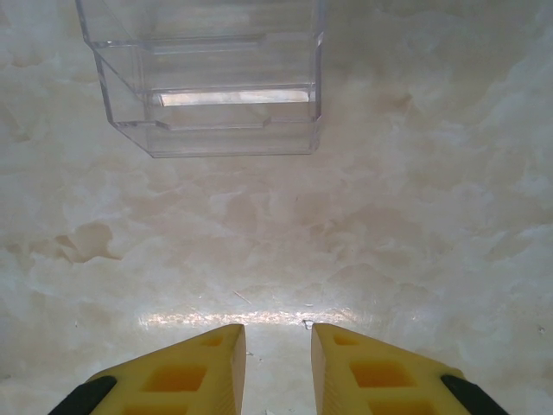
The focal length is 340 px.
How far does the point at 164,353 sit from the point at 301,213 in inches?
5.97

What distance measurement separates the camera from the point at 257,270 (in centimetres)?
22.5

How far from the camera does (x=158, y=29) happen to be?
0.197 m

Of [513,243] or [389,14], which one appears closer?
[389,14]

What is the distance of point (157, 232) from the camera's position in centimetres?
22.3

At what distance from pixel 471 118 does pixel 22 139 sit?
10.92 inches

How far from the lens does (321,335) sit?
8.1 cm

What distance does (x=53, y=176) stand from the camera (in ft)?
0.716

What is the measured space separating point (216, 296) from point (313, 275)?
6.7cm

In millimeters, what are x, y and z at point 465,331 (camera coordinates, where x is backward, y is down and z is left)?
(-228, 81, -128)

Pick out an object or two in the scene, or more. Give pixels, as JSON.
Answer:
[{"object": "clear plastic box", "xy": [208, 82]}]

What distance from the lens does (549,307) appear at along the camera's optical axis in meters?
0.222

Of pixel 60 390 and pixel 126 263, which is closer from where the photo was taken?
pixel 126 263

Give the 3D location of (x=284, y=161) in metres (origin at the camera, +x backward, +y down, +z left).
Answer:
(-0.210, -0.031, -0.005)

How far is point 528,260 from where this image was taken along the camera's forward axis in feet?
0.708

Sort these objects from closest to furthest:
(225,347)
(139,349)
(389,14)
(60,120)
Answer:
(225,347)
(389,14)
(60,120)
(139,349)

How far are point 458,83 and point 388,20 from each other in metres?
0.054

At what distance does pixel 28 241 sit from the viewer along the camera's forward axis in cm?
22.8
